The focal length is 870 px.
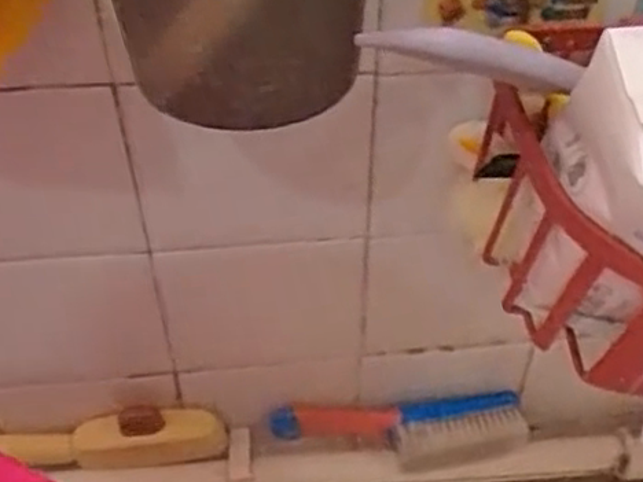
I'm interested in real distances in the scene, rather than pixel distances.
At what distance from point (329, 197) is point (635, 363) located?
160 mm

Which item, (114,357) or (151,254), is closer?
(151,254)

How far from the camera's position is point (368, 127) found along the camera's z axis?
0.38m

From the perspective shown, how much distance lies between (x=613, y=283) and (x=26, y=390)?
1.157 ft

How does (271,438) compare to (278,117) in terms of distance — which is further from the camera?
(271,438)

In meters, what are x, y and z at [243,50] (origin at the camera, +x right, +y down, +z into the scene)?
(-0.024, -0.059, 0.265)

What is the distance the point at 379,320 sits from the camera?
512mm

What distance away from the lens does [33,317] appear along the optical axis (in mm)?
478

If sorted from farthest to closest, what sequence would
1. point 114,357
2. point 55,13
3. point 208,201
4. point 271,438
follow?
point 271,438, point 114,357, point 208,201, point 55,13

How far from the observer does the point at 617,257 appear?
11.57 inches

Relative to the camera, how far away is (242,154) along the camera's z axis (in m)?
0.39

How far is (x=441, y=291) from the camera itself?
497mm

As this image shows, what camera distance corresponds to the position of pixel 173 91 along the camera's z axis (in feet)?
0.93

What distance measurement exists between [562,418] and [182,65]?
45.0 centimetres

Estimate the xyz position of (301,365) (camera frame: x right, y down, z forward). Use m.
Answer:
(-0.011, 0.075, 0.536)

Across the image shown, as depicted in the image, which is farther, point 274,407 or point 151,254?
point 274,407

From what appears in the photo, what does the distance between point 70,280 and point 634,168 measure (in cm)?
31.4

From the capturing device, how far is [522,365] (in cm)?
56.1

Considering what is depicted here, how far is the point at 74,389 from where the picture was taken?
1.734 ft

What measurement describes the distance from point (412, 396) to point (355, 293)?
111mm

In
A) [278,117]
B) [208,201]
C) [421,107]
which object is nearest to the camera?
[278,117]

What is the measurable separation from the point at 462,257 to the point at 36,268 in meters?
0.22

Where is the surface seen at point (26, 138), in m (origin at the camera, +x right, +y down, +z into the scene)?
(-0.125, -0.044, 0.377)
